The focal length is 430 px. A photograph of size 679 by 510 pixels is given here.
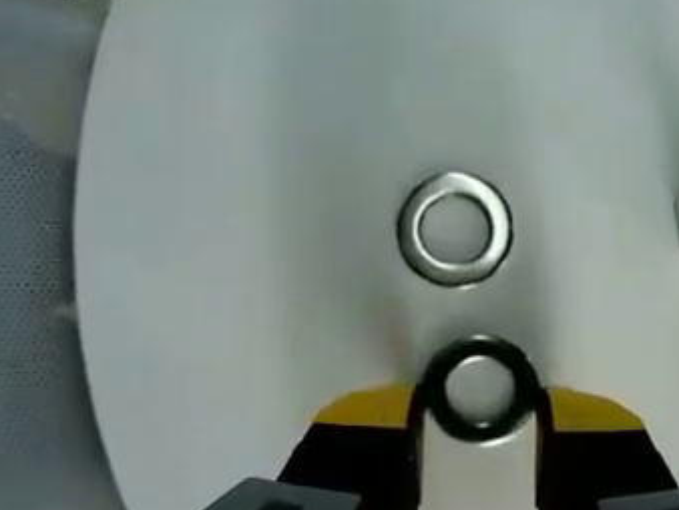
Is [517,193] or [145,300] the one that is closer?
[517,193]

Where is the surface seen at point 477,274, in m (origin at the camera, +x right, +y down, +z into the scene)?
(0.041, 0.006, 0.125)

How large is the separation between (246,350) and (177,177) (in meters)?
0.072

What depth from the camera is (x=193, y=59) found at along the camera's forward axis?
0.552 feet

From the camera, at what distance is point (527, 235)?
12.2 cm

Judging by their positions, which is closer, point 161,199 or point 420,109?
point 420,109

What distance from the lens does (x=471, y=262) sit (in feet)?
0.412

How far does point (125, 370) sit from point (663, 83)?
0.242 m

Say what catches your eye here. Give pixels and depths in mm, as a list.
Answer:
- washer [479,392]: 122 mm

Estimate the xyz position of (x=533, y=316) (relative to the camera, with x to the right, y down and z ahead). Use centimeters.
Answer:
(5.8, 2.0, 11.9)

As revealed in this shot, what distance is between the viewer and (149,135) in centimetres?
17.1

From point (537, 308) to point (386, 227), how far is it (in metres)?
0.054

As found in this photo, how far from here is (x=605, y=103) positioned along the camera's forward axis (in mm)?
116

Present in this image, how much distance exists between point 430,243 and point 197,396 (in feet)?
0.343

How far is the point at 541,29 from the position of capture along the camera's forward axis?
125mm

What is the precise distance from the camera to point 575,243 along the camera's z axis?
11.7cm

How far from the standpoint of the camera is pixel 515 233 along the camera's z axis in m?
0.123

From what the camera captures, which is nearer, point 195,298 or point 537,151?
point 537,151
